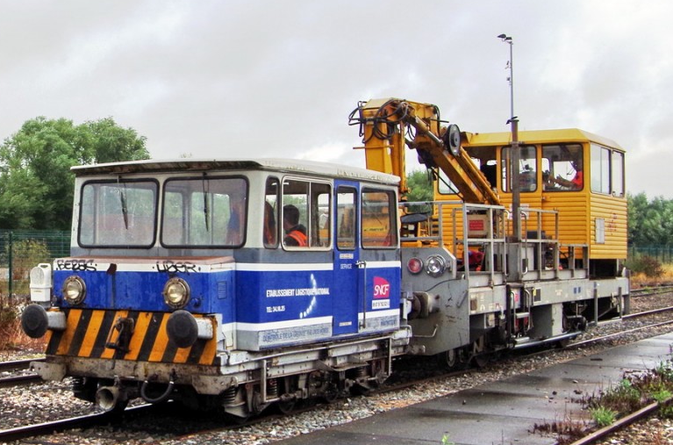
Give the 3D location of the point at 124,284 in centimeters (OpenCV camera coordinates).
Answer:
(-206, 60, 862)

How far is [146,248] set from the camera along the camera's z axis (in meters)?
8.92

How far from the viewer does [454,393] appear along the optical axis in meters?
10.9

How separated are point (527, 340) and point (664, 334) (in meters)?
5.02

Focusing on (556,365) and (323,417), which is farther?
(556,365)

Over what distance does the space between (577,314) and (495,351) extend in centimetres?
276

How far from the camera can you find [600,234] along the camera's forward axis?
1612 centimetres

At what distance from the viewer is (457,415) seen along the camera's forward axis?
9484 mm

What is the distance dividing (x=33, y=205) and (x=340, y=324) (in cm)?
3910

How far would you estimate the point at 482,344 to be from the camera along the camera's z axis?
13217 mm

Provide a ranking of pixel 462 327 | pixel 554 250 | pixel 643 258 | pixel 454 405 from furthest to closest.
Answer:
pixel 643 258
pixel 554 250
pixel 462 327
pixel 454 405

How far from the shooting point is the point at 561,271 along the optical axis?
1500 centimetres

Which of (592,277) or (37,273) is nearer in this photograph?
(37,273)

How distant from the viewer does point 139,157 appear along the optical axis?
54983 millimetres

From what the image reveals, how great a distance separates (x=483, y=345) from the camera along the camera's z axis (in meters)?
13.4

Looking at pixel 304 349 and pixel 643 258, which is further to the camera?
pixel 643 258

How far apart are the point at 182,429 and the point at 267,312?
147 cm

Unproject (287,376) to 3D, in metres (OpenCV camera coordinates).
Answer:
(-0.50, 1.57, 9.08)

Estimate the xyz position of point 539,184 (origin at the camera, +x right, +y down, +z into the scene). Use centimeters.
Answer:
(355, -66, 1559)

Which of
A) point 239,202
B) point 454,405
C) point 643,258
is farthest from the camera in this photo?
point 643,258

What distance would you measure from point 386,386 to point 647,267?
3634 cm

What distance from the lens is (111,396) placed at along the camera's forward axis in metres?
8.36

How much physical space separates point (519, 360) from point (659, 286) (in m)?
25.8
